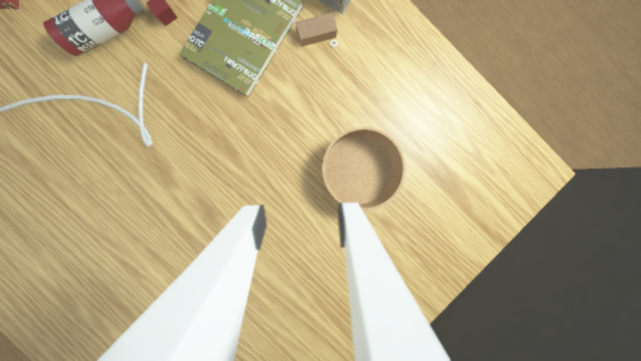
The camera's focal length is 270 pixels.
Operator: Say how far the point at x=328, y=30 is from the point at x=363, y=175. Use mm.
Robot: 230 mm.
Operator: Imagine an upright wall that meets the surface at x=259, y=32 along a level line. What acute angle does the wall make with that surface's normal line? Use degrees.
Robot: 0 degrees.
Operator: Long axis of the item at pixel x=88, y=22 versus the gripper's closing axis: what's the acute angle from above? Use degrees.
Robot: 27 degrees.
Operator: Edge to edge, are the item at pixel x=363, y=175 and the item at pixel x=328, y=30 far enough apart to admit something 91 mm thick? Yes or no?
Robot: Yes.
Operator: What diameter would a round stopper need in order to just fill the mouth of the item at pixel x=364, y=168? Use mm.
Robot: 113 mm.
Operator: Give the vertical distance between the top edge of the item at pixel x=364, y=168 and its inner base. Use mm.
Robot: 50 mm.
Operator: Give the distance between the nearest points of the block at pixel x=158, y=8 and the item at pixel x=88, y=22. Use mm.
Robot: 9 mm.
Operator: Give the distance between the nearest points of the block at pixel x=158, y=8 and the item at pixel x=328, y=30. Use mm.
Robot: 187 mm.
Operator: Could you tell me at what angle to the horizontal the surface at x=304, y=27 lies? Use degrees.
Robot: 0 degrees.
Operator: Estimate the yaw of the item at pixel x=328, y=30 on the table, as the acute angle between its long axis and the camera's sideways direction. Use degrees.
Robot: 15 degrees.
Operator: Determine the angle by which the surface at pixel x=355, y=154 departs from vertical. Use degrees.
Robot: 90 degrees.
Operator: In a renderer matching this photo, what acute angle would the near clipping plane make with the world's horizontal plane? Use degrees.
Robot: 2 degrees.
